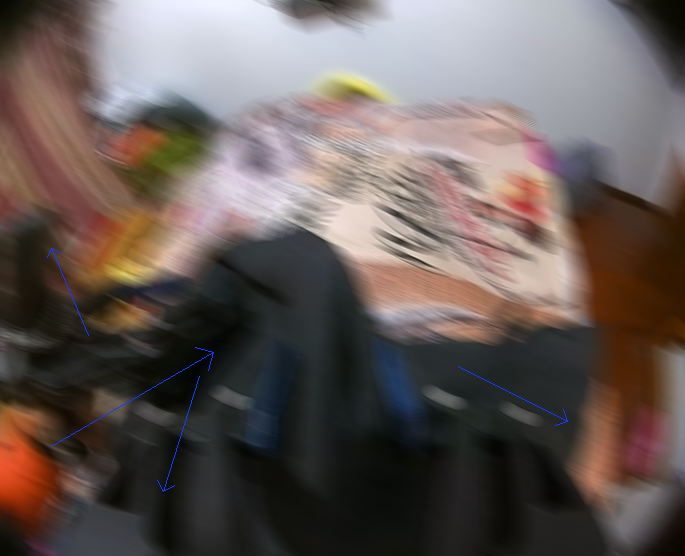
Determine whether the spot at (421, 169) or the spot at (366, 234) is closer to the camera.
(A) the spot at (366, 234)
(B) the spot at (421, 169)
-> A
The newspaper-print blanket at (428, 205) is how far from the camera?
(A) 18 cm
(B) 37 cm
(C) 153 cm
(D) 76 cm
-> B
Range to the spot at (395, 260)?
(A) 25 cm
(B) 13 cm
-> A
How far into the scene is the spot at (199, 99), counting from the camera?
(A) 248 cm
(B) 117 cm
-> B
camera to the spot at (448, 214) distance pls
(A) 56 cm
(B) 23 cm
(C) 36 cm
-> C
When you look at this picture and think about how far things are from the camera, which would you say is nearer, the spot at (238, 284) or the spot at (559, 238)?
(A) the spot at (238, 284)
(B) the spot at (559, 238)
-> A
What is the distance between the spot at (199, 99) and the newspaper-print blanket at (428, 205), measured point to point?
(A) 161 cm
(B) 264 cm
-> A
